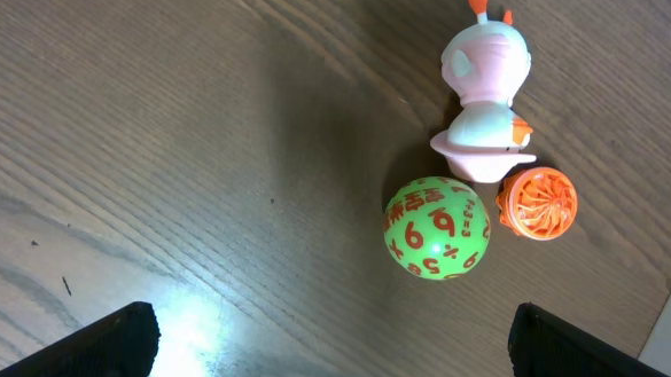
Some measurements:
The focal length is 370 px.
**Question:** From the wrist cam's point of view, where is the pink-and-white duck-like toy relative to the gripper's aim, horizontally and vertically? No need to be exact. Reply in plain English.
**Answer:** The offset is 4 inches to the right and 2 inches up.

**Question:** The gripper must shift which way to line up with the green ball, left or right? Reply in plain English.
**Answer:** For the green ball, it's right.

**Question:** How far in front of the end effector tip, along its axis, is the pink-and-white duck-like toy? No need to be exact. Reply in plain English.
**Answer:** The pink-and-white duck-like toy is 7 inches ahead.

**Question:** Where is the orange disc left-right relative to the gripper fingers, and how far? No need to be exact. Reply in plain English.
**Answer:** It's 6 inches to the right.

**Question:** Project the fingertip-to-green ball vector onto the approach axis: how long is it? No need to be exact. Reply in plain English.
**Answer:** Approximately 4 inches.

